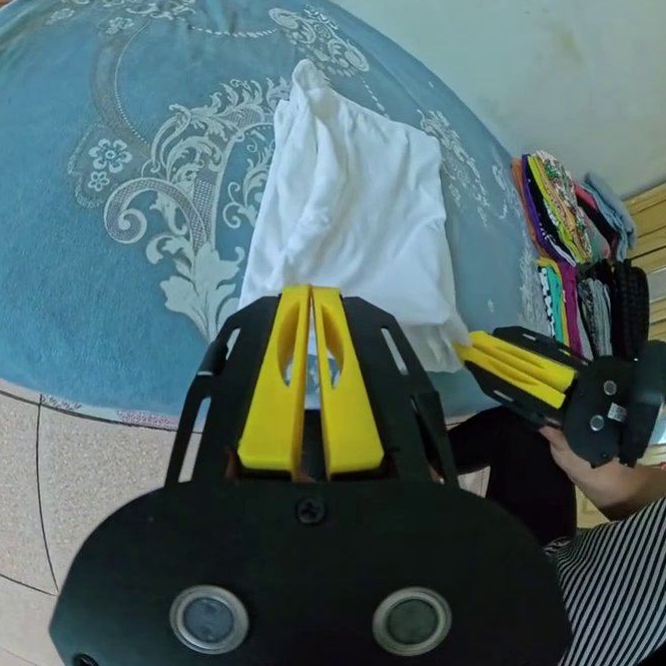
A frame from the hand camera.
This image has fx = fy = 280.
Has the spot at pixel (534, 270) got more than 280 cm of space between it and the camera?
nope
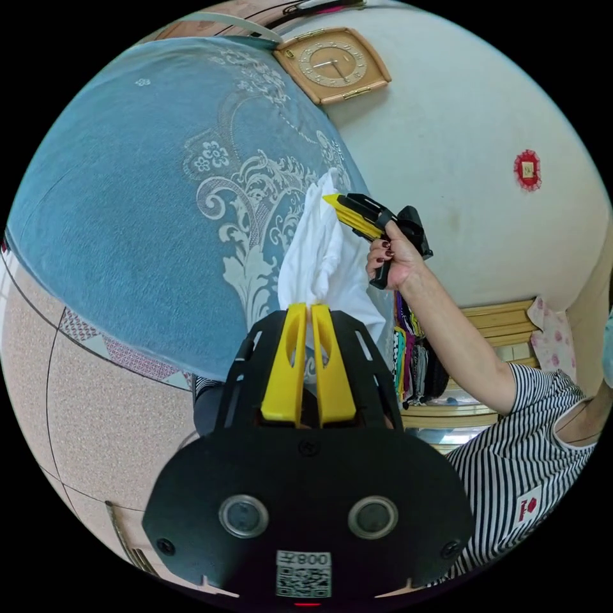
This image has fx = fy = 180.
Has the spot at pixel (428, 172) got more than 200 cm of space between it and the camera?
nope
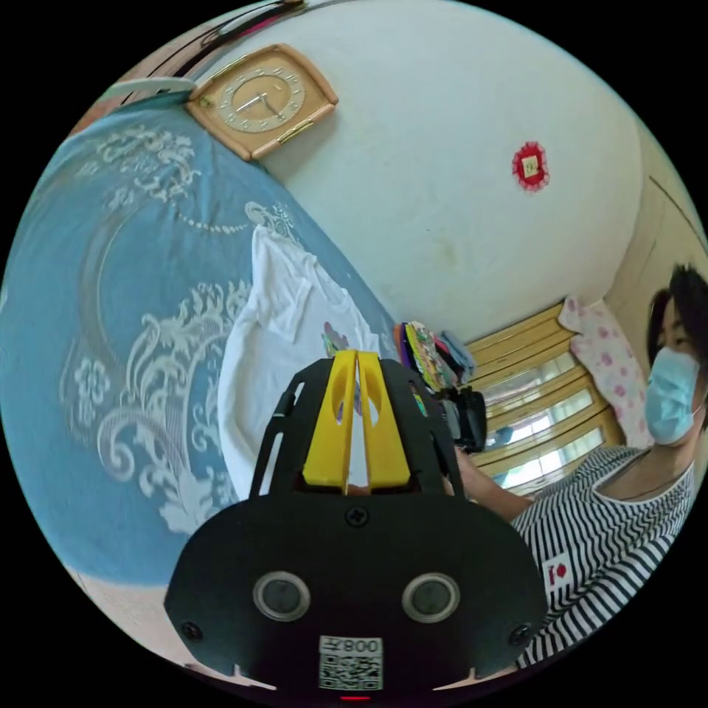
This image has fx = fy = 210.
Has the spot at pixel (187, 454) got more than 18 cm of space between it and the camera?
yep
